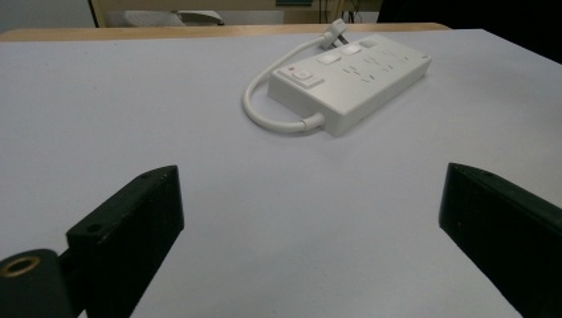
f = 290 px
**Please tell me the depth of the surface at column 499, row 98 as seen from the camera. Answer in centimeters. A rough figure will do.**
36 centimeters

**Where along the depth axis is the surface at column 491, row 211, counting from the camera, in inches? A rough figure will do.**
3 inches

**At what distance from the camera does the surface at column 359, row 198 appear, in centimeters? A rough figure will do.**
21 centimeters

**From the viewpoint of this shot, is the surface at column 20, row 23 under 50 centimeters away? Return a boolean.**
false

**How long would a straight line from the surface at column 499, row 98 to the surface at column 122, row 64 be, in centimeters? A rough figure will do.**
44 centimeters

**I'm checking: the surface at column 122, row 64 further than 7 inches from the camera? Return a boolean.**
true

